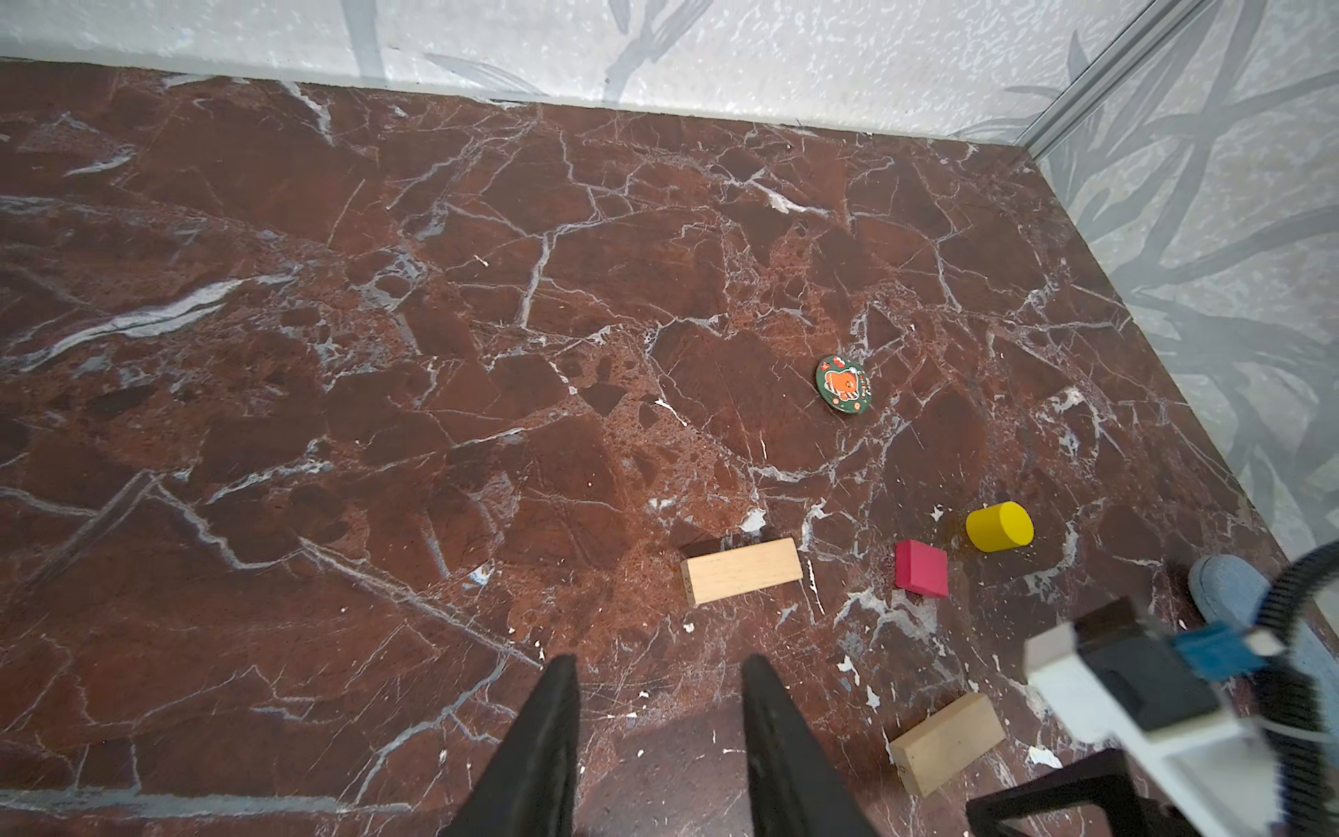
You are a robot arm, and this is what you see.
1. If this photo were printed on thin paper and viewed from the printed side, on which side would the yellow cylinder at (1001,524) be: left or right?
right
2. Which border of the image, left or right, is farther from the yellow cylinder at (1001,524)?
left
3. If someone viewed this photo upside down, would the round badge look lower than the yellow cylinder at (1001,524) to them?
yes
